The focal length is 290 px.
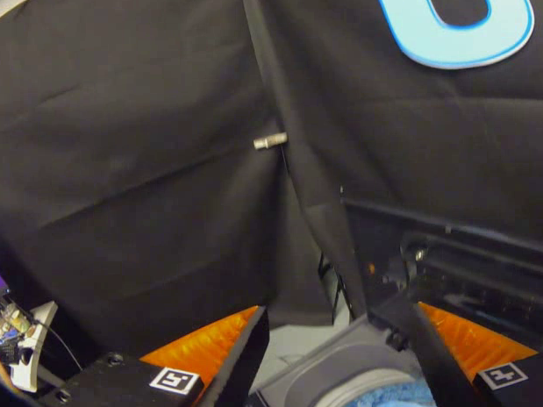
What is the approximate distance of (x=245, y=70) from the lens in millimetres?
850

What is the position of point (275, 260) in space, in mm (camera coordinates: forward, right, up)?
(1053, 10, -244)

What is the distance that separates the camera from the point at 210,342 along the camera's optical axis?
0.115m

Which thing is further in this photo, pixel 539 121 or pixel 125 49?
pixel 125 49

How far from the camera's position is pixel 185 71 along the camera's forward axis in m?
0.788

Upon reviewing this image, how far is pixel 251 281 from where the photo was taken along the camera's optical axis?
1.043 m

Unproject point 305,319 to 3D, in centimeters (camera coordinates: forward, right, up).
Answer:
(113.8, 12.2, -57.2)

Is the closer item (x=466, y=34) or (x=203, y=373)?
(x=203, y=373)

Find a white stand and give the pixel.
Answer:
[25,342]

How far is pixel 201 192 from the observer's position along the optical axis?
2.938ft

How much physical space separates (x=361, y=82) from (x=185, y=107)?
52.3 centimetres

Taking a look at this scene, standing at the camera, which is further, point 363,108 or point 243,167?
point 243,167

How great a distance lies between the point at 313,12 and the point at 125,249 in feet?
3.131

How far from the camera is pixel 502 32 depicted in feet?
0.834

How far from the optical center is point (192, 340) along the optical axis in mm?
115

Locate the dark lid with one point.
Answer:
(525, 289)

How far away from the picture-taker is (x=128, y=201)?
808mm

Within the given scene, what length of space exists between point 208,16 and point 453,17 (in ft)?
2.588

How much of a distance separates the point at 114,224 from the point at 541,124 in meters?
1.066

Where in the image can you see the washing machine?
(289, 403)
